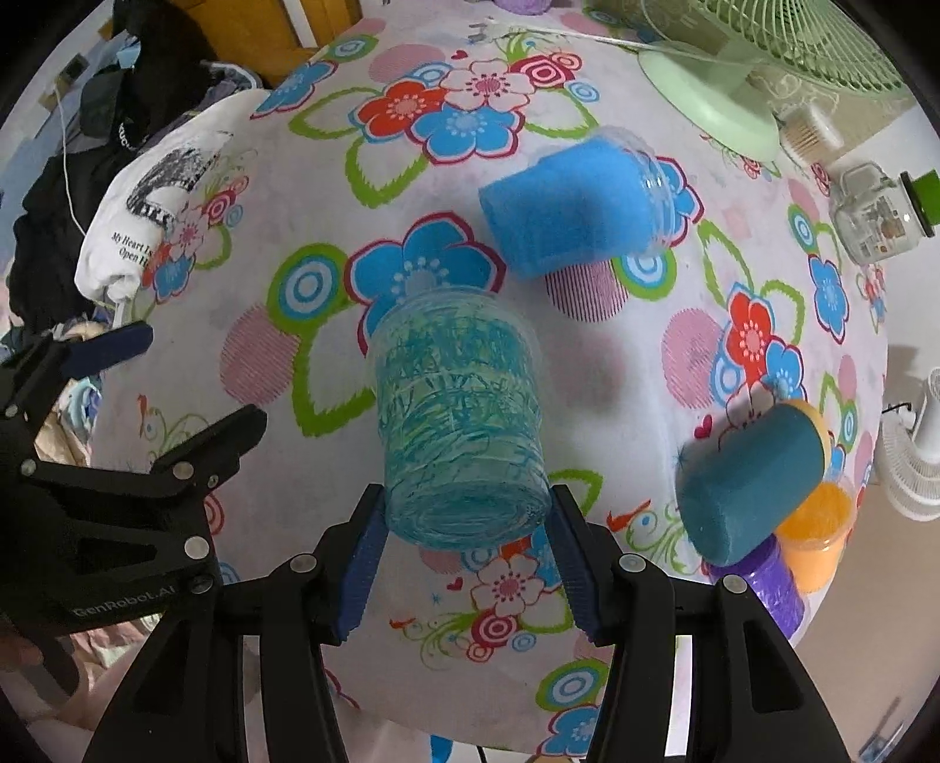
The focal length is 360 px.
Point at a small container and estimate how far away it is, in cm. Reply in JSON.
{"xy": [452, 356], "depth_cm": 11.3}
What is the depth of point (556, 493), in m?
0.104
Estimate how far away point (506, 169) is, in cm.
19.5
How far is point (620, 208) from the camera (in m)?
0.134
